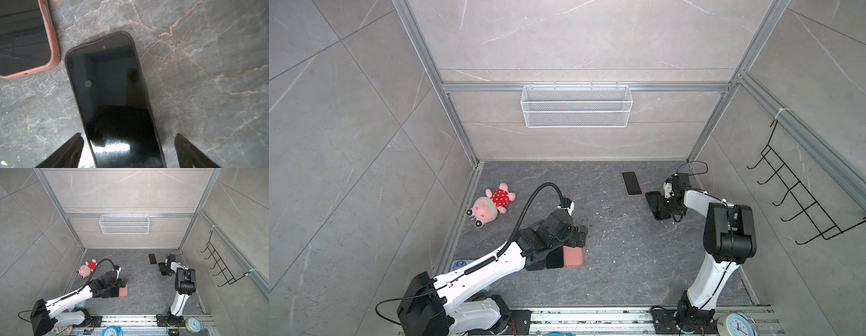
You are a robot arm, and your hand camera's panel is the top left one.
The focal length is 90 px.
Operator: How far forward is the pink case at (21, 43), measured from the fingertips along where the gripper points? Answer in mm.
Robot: 44 mm
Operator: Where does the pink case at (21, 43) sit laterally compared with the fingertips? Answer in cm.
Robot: 11.5 cm left
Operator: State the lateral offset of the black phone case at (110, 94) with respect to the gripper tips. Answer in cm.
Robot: 2.1 cm left
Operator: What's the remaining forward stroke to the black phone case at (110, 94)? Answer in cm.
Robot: 2.1 cm
